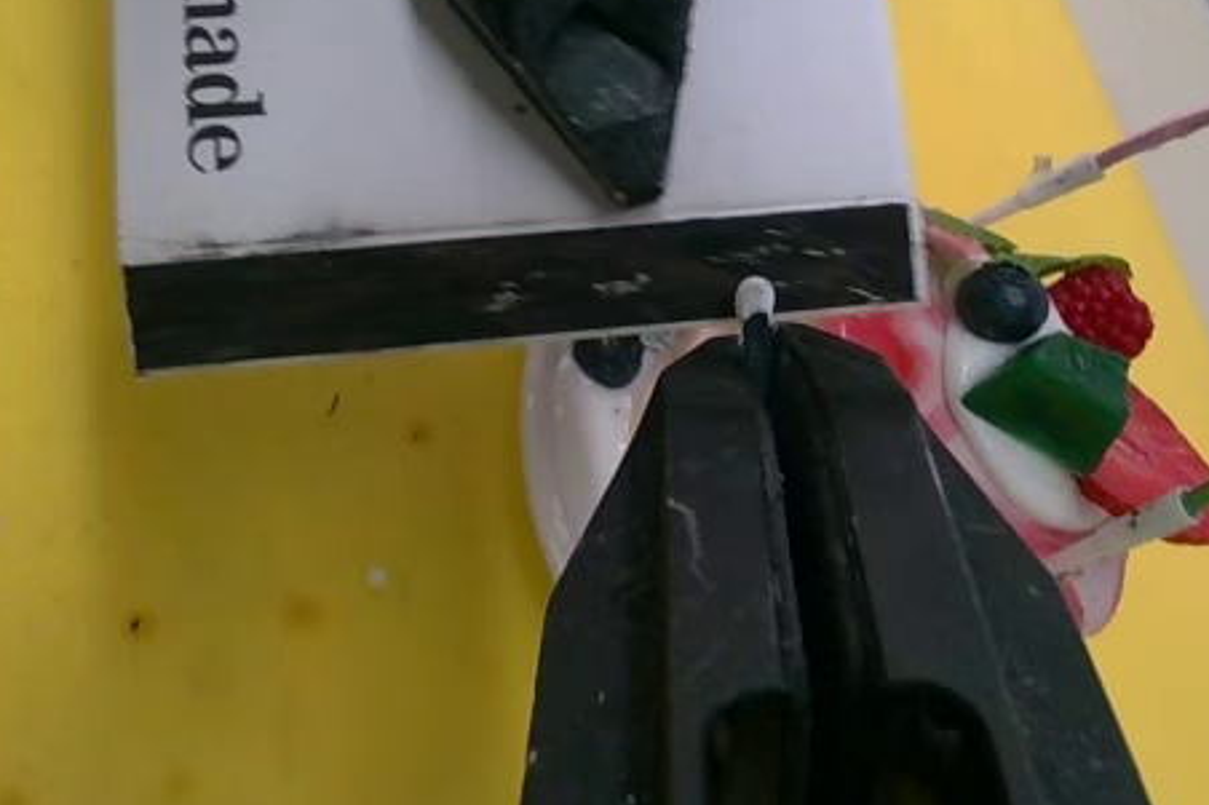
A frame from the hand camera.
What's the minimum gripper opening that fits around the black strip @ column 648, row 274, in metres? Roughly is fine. Maybe 0.01 m.
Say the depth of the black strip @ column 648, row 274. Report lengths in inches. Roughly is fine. 4 in or so.
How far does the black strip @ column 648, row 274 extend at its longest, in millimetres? I'd put the black strip @ column 648, row 274 at 79 mm.
